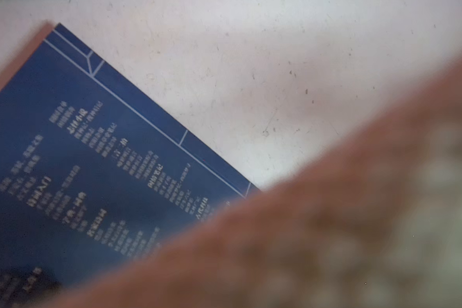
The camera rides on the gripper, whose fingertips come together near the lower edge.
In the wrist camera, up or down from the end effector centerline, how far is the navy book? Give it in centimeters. In the gripper frame, the vertical correction needed to align with the navy book is 3.1 cm up.
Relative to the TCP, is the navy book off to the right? no
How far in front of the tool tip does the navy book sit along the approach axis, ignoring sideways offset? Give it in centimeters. In the gripper's forward direction, the gap from the tips to the navy book measures 2.8 cm.
